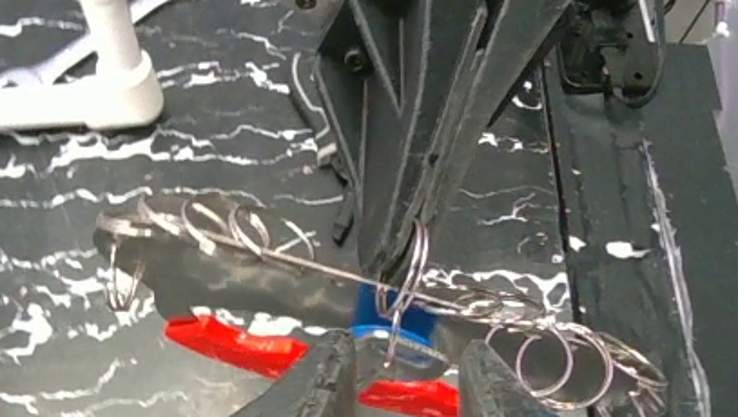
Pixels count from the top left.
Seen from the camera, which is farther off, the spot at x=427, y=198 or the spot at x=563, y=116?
The spot at x=563, y=116
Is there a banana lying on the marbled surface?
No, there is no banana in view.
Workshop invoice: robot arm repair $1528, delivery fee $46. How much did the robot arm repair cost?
$1528
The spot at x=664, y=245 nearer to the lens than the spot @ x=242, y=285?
Nope
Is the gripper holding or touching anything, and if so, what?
Possibly a thin metal ring
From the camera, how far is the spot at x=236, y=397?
43.9 centimeters
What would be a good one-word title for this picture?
Rings
